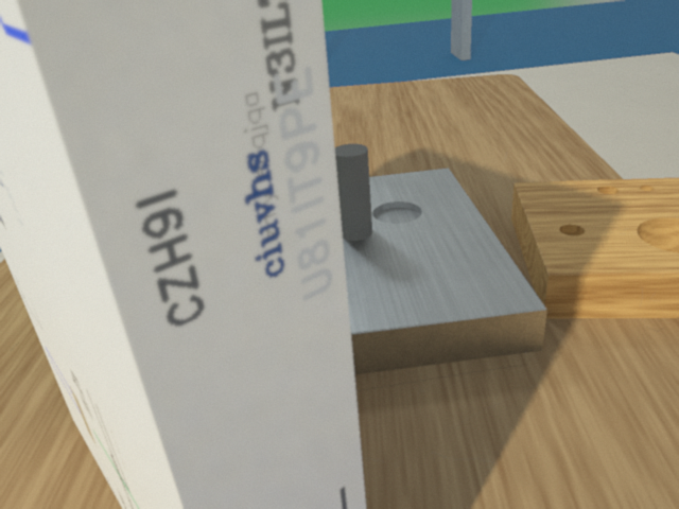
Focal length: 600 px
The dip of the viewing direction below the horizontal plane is 30 deg.
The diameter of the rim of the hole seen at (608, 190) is 11 mm.
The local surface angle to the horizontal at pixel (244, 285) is 90 deg.
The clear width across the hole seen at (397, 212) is 27 mm.
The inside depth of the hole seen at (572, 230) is 5 mm.
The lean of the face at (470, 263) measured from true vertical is 90 deg.
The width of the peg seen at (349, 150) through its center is 17 mm.
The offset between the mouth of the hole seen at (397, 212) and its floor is 4 mm.
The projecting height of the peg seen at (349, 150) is 45 mm.
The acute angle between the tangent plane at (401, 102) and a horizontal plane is 0 deg.
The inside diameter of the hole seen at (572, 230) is 12 mm.
